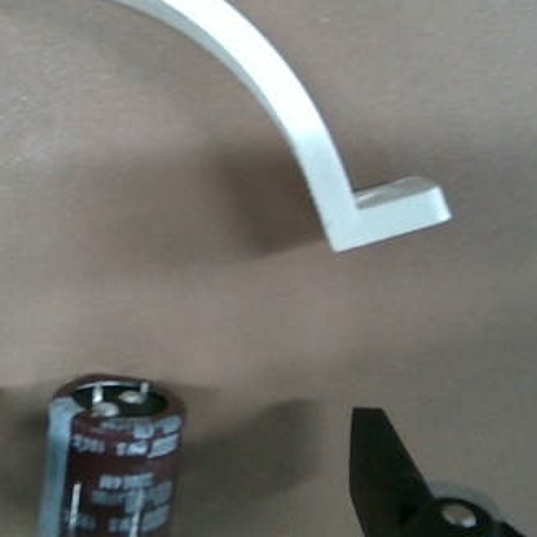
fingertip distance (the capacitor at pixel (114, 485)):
3.6 centimetres
